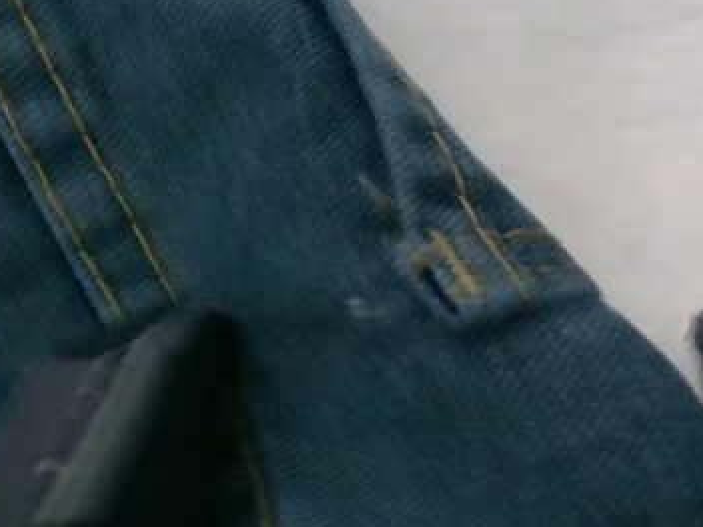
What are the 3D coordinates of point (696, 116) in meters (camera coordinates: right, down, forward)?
(0.047, -0.020, 0.105)

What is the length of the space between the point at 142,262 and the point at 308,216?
2.1 centimetres

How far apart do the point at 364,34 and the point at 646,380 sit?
53 millimetres

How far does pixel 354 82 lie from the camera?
0.320 feet

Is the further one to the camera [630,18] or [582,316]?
[630,18]

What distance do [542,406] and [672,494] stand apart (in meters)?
0.015

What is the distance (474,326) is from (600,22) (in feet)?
0.179

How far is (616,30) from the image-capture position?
111 mm

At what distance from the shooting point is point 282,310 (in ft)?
0.305

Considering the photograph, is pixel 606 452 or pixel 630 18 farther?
pixel 630 18

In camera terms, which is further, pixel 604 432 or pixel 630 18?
pixel 630 18

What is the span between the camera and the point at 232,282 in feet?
0.310

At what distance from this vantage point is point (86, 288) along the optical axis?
0.096 m

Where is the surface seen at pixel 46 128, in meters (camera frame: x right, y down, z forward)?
(-0.038, -0.017, 0.102)

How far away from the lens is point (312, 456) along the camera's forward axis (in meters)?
0.089

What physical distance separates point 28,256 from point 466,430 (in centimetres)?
5.6

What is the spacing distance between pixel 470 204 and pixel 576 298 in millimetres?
16

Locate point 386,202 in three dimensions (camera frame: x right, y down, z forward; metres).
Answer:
(0.004, -0.007, 0.092)

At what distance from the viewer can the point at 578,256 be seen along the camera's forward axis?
0.103 m

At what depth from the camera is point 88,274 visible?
0.096 m

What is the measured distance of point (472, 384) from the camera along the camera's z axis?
8.4 centimetres
